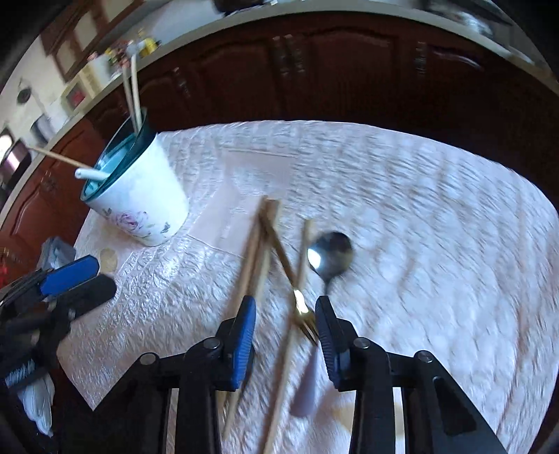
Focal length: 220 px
Confirm or deny: the metal spoon at (x=331, y=254) is wider than 2 in. Write 1 for yes and 0 for no.
Answer:
0
From where this photo was taken, how far away is the white quilted cloth? A rough figure will do.
Answer:
6 in
Tell me the distance from the viewpoint to the pale wooden stick at (x=301, y=267). A rough figure will do.
Answer:
7 in
